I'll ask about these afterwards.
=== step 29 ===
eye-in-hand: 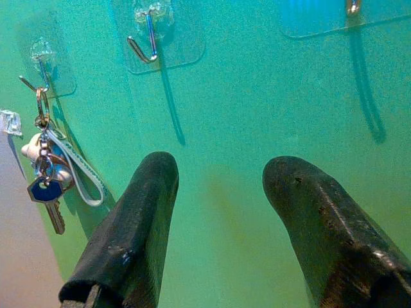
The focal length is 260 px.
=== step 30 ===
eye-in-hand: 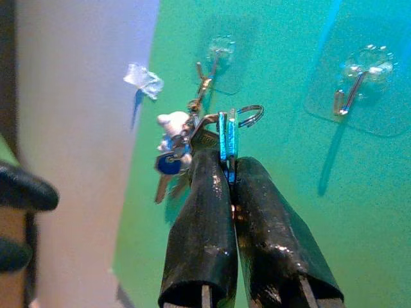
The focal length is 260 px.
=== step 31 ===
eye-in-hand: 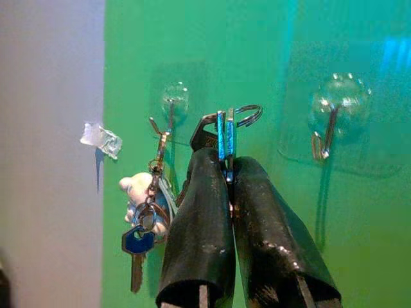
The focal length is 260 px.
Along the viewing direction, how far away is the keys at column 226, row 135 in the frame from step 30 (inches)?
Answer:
3.5 in.
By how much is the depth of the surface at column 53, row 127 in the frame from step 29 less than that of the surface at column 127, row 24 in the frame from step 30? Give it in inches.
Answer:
4.4 in.
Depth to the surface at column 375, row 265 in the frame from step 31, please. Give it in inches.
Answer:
4.5 in.
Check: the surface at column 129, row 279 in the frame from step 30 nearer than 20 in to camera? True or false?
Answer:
True.
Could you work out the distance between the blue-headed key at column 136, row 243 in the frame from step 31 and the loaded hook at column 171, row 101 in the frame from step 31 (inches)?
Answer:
3.9 in.
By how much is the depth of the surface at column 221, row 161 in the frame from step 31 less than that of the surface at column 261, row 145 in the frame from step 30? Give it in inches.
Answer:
3.6 in.
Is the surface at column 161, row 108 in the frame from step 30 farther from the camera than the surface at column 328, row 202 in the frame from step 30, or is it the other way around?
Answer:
The surface at column 161, row 108 in the frame from step 30.
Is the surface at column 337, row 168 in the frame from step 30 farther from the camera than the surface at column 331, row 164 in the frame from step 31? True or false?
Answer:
True.
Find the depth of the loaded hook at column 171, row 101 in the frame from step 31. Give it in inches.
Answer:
7.2 in.
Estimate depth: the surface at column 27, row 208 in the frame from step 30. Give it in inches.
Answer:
5.7 in.
